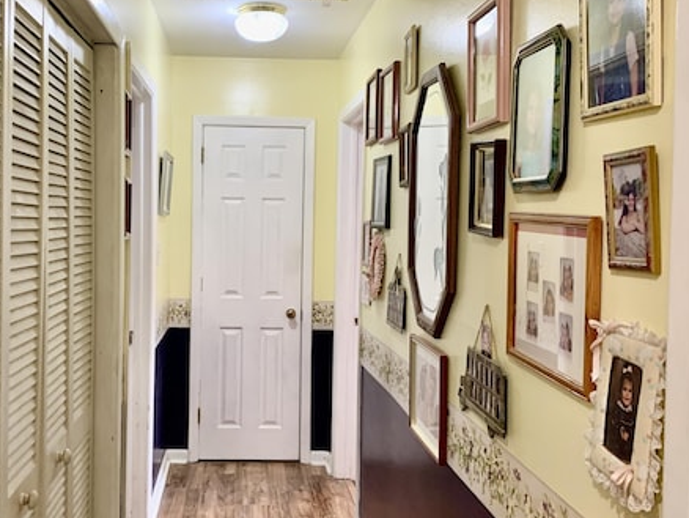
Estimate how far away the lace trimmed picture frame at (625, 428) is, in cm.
99.7
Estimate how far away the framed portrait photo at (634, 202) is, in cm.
100.6
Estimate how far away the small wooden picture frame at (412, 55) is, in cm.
228.5
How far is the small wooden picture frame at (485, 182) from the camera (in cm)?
159.6
